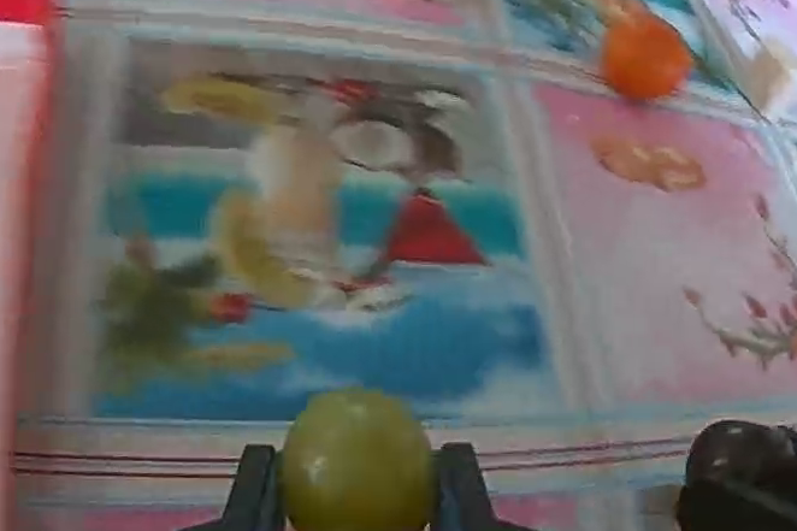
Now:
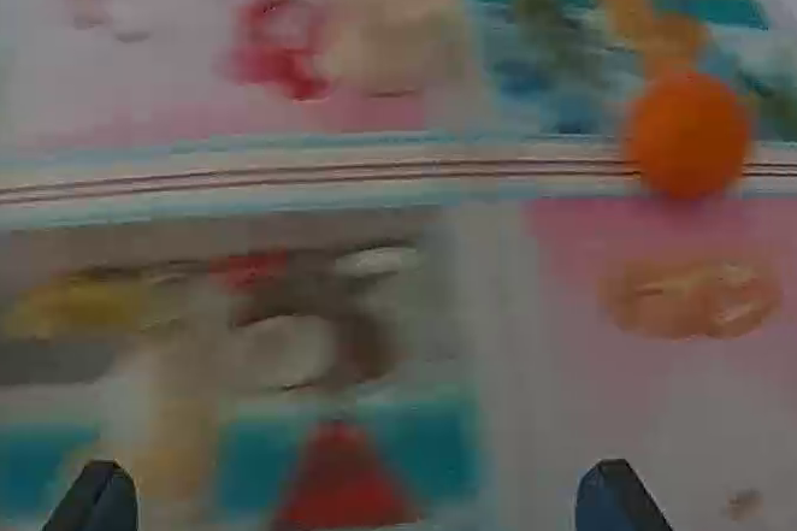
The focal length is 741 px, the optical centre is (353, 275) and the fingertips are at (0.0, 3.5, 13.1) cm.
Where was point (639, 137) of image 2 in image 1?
[609, 61]
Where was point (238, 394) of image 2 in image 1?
[347, 168]
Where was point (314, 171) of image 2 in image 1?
[387, 39]
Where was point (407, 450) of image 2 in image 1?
[472, 219]
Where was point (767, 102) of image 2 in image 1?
[694, 60]
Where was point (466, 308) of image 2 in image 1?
[502, 140]
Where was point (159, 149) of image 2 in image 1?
[267, 6]
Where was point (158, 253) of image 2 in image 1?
[277, 70]
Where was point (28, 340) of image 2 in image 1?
[172, 115]
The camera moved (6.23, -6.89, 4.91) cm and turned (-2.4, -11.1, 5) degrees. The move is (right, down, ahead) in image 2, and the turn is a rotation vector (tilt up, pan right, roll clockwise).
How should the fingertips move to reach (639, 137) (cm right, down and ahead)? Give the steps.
Same point in image 1: (609, 61)
Lens distortion: too large to triangulate
Depth by eye ≈ 18.2 cm
Right of the camera ≈ 7.5 cm
Down from the camera ≈ -3.6 cm
Offset = (right, down, depth) - fingertips = (7.5, -3.6, 18.2) - (0.0, 3.5, 13.1) = (7.5, -7.1, 5.1) cm
Would closing now pinch that exact spot? no
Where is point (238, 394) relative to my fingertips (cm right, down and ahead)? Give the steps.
Same point in image 1: (347, 168)
Lens distortion: small
With the camera's turn undone = (347, 168) rotated by (2.4, 11.1, -5) degrees = (481, 129)
Shift in y = 129 - 394 = -265 px
Pixels from centre = 129 - 275 = -146 px
Depth = (focal length * move down - pixels from centre * move ahead) / shift = (741 * (-6.89) - (-146) * 4.91) / (-265) = (-5105.49 - (-716.86)) / (-265) = -4388.63 / (-265) = 16.6 cm
Right of the camera = (x - centre x) * depth / focal length = (238 - 353) * 16.6 / 741 = -2.6 cm
Down from the camera = (y - centre y) * depth / focal length = (394 - 275) * 16.6 / 741 = 2.7 cm
Offset = (right, down, depth) - fingertips = (-2.6, 2.7, 16.6) - (0.0, 3.5, 13.1) = (-2.6, -0.8, 3.5) cm
Would closing now pinch that exact spot? no
